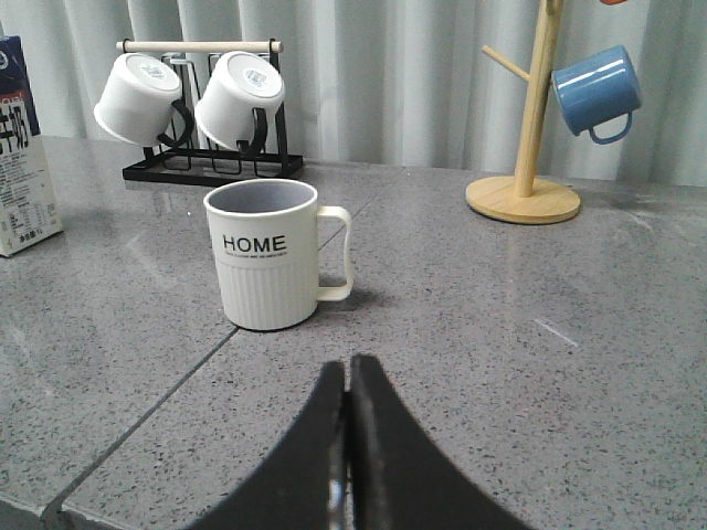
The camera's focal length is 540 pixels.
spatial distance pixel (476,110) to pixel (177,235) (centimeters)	44.1
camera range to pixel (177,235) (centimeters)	58.4
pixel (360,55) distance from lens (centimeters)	76.9
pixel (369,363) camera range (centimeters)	11.0
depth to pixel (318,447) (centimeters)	7.8
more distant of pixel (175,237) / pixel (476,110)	pixel (476,110)
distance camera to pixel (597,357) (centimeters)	37.1
